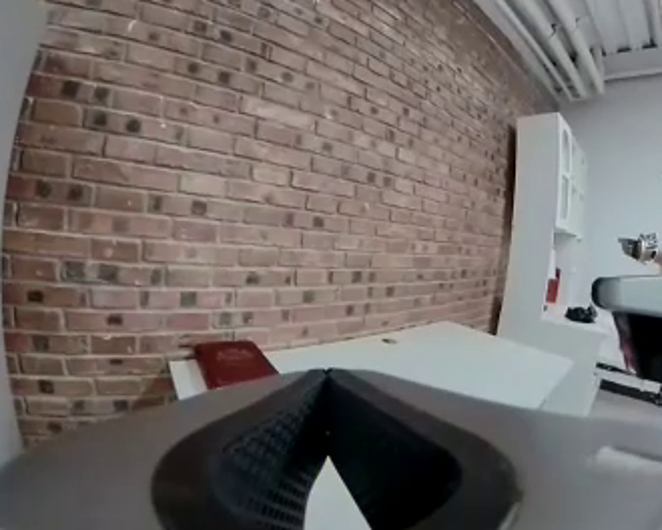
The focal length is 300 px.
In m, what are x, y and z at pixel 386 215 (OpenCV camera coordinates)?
(0.207, -0.182, 1.106)

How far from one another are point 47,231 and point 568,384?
2.189 metres

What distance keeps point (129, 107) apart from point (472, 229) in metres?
1.544

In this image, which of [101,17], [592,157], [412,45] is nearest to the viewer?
[101,17]

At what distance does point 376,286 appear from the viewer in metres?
1.132

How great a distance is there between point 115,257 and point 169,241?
0.135 m

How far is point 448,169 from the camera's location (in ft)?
4.265

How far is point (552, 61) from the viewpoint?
1.749 metres

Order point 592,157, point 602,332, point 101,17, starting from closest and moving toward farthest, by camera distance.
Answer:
1. point 101,17
2. point 602,332
3. point 592,157

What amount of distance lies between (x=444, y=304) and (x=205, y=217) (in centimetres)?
116.3

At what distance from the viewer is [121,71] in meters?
0.538

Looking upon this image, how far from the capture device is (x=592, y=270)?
2181mm

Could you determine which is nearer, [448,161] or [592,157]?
[448,161]

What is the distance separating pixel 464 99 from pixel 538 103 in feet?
4.421

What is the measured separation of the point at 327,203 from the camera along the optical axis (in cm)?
94.5

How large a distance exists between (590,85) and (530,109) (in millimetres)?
875

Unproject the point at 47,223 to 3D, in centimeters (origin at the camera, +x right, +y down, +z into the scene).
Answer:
(-63.2, -7.2, 52.1)

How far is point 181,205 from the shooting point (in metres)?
0.694

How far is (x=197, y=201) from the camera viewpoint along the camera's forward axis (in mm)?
715

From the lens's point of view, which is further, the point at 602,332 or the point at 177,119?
the point at 602,332

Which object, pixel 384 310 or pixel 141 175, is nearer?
pixel 141 175

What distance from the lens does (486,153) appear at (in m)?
1.506

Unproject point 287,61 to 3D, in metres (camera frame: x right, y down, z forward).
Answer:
(-0.130, -0.606, 0.774)
